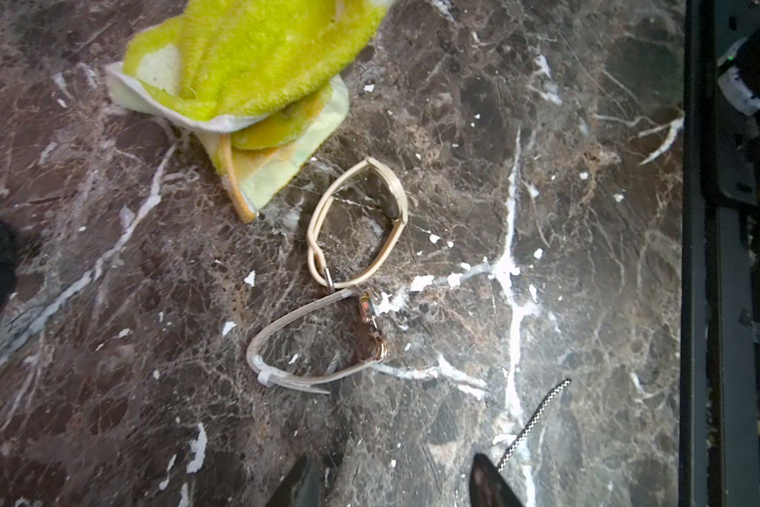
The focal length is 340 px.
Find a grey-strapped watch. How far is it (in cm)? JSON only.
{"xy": [370, 322], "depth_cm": 18.9}
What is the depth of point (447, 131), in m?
0.233
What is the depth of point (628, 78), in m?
0.257
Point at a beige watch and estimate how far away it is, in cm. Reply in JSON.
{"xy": [397, 199], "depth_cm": 18.2}
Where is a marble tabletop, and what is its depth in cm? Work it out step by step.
Position in the image: (568, 250)
Opposite edges: (18, 290), (679, 290)
Size in pixels = 679 - 18 = 661 px
Actual size ≈ 38.8 cm
Depth = focal length * actual size / size in pixels = 340 * 38.8 / 661 = 20.0 cm
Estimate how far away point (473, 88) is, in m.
0.245
